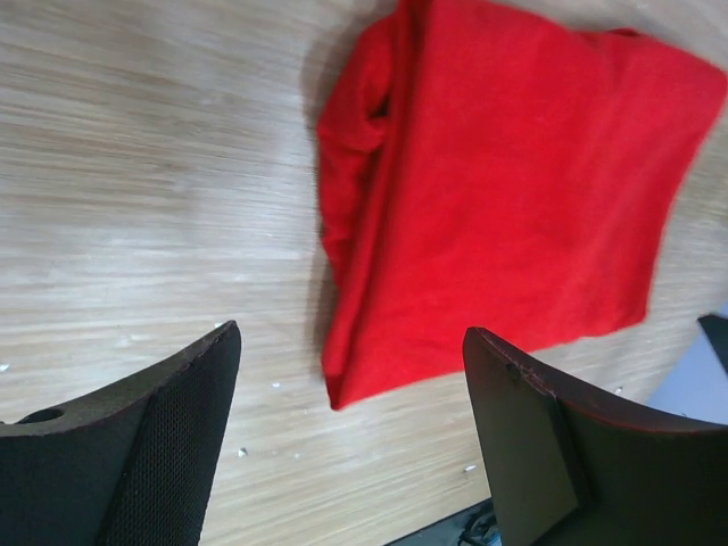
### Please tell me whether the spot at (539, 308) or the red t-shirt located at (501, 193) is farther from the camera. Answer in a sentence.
Of the two, the spot at (539, 308) and the red t-shirt located at (501, 193), the farther is the spot at (539, 308).

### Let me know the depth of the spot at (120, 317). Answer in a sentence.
The spot at (120, 317) has a depth from the camera of 0.183 metres.

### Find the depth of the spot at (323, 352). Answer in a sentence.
Looking through the camera, the spot at (323, 352) is about 0.239 metres away.

